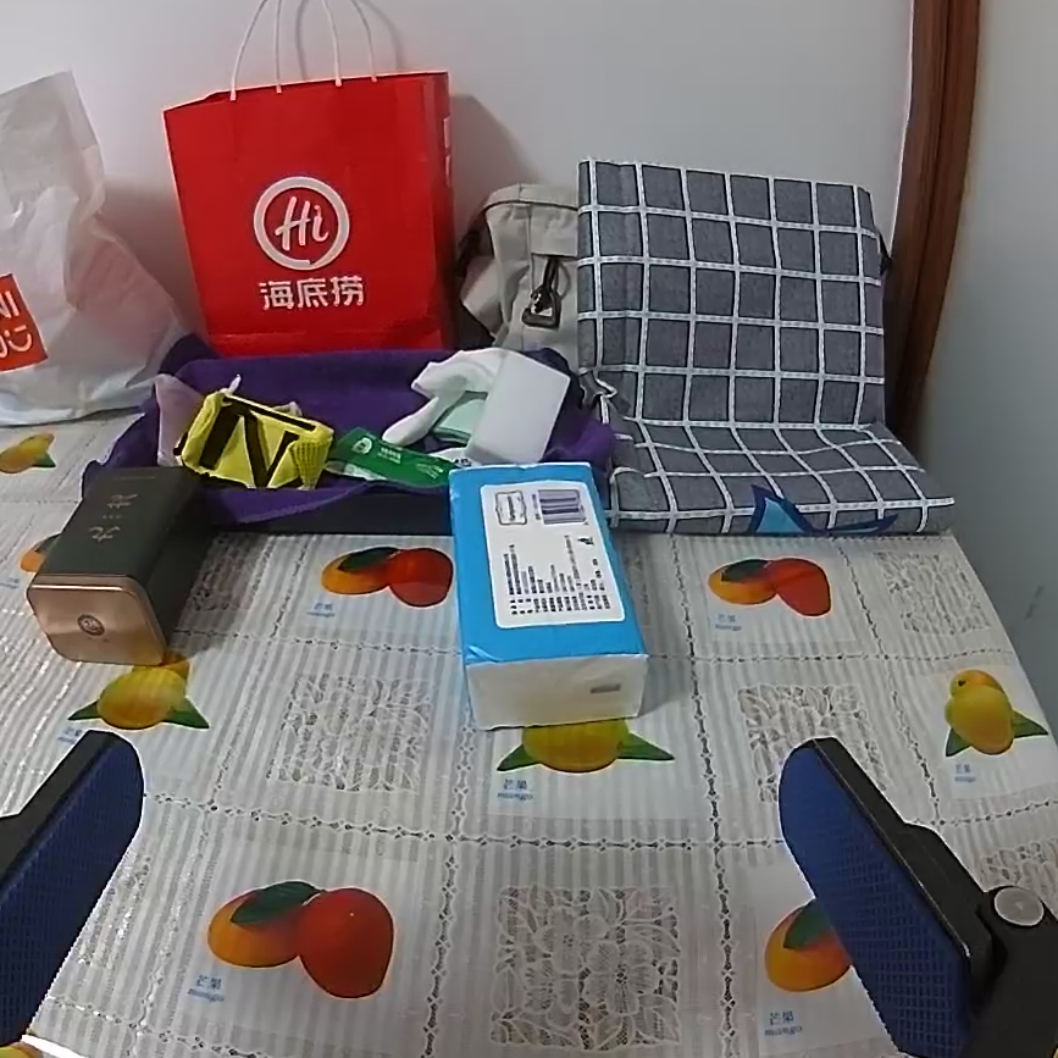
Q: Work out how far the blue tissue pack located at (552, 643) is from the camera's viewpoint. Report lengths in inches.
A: 13.9 in.
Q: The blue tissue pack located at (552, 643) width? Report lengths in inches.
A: 3.5 in.
